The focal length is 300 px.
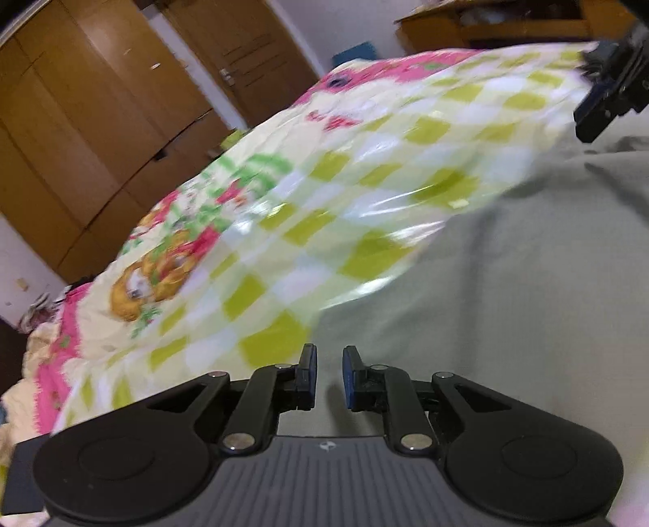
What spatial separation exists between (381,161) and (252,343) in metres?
0.283

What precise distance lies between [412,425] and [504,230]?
18.8 centimetres

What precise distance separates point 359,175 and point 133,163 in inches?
76.08

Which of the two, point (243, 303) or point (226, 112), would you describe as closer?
point (243, 303)

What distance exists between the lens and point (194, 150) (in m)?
1.818

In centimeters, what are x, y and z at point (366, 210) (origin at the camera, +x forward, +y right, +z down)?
(30.4, 4.1, -7.3)

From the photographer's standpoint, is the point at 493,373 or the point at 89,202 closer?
the point at 493,373

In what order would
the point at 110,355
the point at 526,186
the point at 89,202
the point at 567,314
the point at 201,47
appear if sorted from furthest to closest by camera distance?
the point at 201,47, the point at 89,202, the point at 110,355, the point at 526,186, the point at 567,314

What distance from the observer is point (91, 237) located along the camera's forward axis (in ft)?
5.309

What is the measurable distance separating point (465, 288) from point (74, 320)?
3.309 ft

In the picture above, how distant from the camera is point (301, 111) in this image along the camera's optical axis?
0.765 m

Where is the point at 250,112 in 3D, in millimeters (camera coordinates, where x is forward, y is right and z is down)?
(2368, -683, -1521)

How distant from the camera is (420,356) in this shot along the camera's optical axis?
169mm

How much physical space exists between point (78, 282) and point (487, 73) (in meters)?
1.892

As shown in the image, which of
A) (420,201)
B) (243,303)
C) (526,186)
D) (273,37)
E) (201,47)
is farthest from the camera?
(273,37)

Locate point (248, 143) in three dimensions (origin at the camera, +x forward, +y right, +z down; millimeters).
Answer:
(845, -241, -426)

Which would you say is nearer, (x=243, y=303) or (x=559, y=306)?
(x=559, y=306)

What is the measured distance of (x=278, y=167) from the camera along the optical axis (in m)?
0.517

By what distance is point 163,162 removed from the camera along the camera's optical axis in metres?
1.726

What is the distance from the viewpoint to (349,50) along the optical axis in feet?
6.564

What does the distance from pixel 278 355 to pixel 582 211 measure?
266 mm

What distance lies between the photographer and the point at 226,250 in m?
0.434

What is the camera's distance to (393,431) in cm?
6.4
